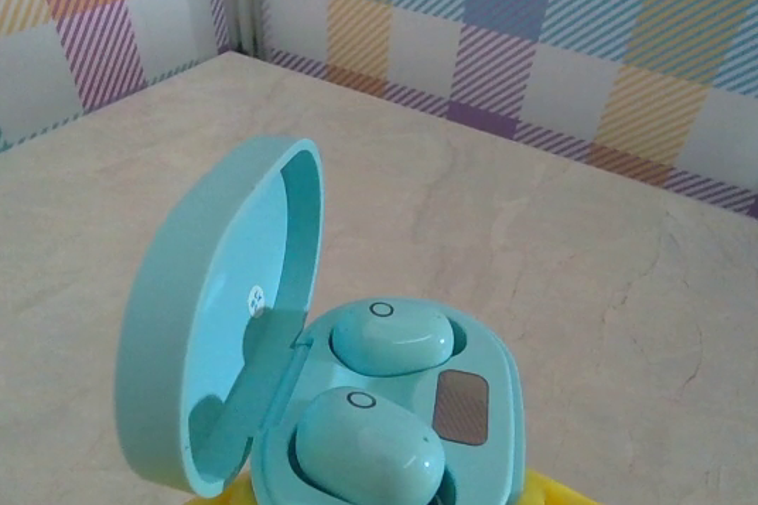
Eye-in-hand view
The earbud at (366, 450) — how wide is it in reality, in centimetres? approximately 1.4 cm
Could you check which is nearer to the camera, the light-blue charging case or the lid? the lid
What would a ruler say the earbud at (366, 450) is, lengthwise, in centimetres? approximately 2.1 cm
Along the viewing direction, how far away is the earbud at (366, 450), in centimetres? approximately 7.0 cm
